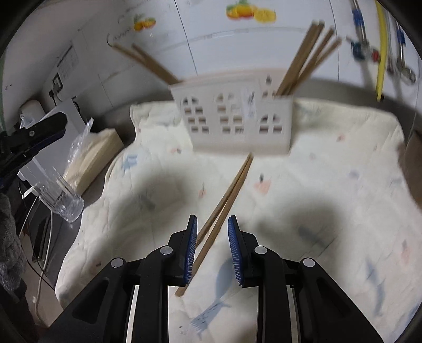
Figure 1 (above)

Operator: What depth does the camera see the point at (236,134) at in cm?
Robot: Approximately 26.0 centimeters
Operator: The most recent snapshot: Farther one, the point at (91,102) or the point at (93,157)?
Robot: The point at (91,102)
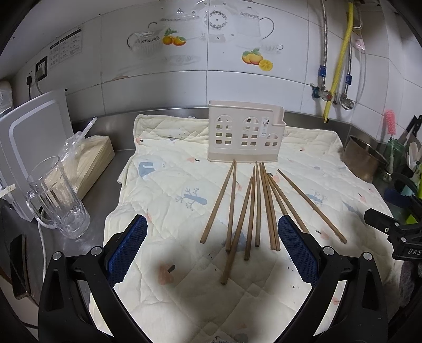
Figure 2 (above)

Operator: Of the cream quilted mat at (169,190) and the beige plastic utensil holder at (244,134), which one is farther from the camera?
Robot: The beige plastic utensil holder
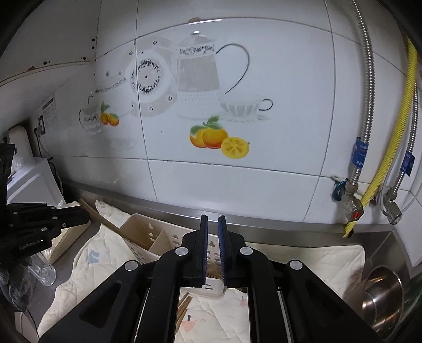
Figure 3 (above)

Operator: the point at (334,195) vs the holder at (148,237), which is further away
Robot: The holder at (148,237)
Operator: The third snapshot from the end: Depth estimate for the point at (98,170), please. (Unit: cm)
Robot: Approximately 39.6 centimeters
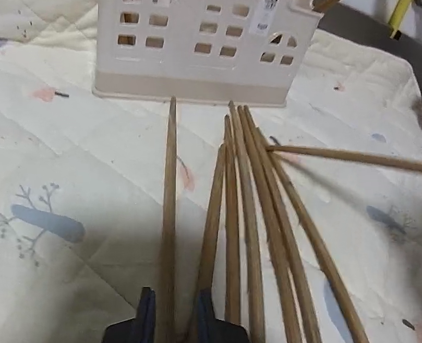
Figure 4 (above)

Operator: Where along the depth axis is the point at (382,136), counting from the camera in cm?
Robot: Approximately 35.5 centimeters
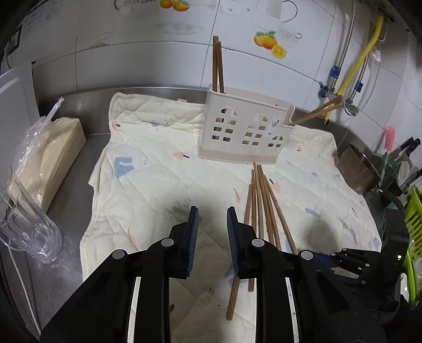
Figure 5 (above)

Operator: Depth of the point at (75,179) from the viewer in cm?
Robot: Approximately 23.5 centimeters
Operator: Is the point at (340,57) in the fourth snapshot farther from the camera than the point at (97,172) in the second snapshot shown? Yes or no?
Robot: Yes
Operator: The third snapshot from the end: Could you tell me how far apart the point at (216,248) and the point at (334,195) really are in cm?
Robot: Approximately 23.9 centimeters
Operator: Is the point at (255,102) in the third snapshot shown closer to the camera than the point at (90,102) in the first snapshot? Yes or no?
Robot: Yes
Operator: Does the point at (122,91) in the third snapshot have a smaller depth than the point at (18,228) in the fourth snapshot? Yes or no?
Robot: No
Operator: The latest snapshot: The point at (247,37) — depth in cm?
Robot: Approximately 27.4 centimeters
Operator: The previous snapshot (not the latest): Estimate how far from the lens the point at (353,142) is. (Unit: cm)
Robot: Approximately 31.8 centimeters
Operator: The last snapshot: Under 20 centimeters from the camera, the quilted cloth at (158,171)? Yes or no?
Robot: No
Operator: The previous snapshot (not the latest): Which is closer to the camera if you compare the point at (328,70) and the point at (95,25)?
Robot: The point at (95,25)
